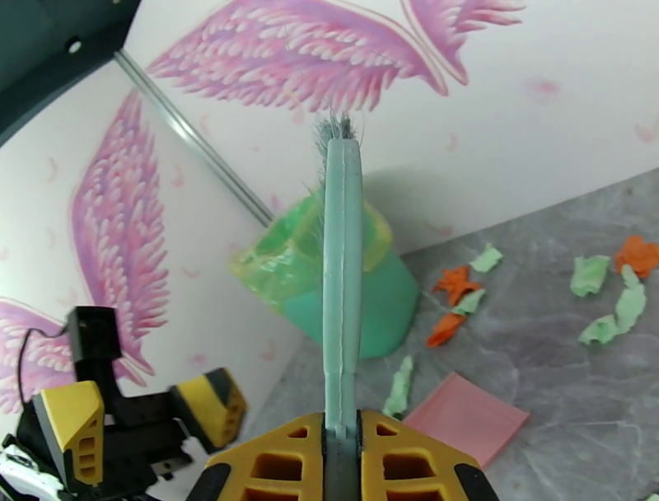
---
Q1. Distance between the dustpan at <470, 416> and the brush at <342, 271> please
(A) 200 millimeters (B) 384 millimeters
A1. (B)

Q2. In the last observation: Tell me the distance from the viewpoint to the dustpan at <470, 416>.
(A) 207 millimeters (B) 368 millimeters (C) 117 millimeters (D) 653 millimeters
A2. (B)

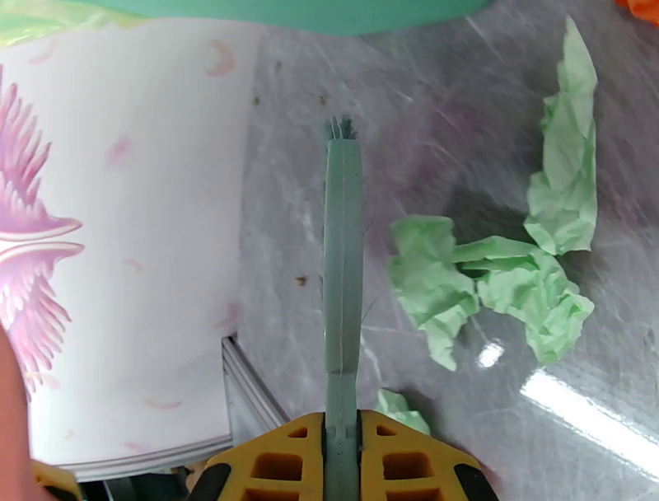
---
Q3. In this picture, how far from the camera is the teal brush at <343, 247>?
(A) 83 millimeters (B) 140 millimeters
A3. (A)

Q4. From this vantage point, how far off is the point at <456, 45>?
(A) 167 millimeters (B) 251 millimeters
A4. (A)

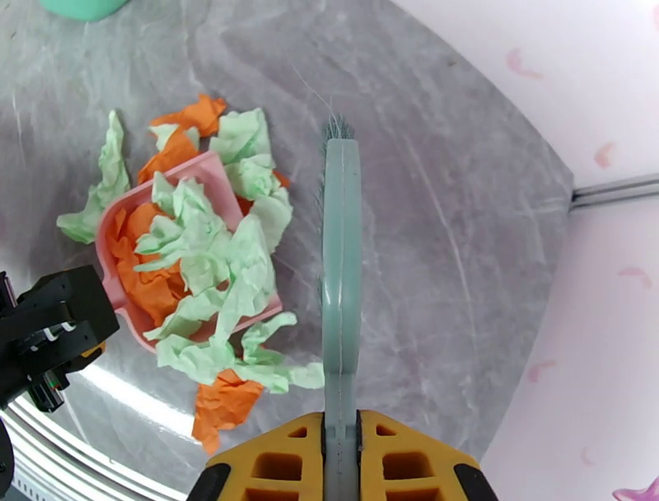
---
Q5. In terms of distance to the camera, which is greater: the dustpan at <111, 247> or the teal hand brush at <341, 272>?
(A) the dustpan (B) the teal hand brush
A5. (A)

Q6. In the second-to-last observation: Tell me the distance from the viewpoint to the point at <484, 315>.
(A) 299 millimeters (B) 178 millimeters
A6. (B)

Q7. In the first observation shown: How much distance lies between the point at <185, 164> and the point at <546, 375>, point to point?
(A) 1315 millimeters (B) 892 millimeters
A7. (B)

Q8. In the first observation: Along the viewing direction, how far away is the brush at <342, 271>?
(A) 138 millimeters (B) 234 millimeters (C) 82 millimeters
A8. (C)

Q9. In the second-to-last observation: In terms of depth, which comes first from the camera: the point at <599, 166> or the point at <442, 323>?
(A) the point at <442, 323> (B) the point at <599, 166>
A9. (B)

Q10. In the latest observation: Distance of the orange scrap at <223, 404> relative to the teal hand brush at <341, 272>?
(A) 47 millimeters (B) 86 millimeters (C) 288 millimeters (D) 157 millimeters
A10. (C)

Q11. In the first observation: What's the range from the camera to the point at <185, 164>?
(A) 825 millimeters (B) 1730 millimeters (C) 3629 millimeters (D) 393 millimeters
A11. (A)

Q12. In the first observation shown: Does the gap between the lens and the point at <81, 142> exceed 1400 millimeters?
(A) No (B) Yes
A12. (A)

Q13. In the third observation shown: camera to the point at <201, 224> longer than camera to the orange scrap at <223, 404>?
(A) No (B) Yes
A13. (A)

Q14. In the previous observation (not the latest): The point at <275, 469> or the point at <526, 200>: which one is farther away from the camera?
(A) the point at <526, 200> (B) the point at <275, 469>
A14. (A)

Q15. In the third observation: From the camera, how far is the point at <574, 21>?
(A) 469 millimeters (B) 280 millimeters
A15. (B)

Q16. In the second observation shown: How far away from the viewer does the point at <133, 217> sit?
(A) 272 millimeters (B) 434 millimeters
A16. (B)

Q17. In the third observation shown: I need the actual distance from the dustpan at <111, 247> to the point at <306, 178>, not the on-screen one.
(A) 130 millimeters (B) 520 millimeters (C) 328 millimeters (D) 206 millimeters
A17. (D)

